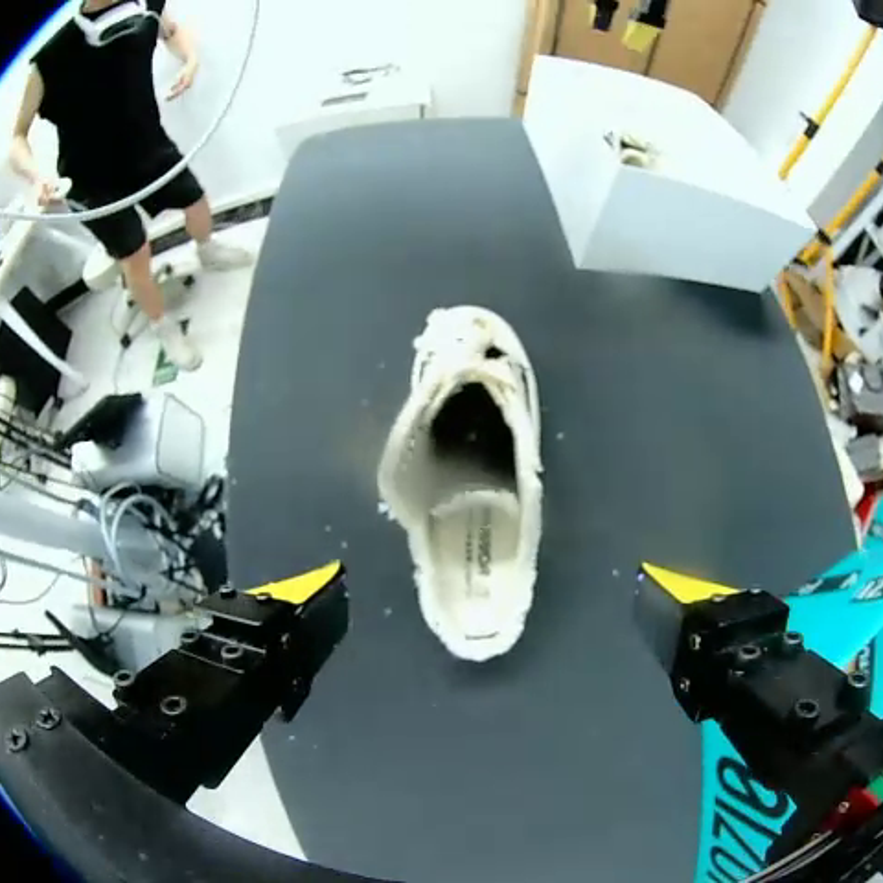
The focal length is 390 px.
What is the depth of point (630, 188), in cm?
28.4
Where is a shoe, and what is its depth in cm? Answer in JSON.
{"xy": [460, 460], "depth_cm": 26.5}
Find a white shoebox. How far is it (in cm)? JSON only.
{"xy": [709, 212], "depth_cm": 30.3}
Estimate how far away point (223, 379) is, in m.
1.06
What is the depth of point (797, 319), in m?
1.44
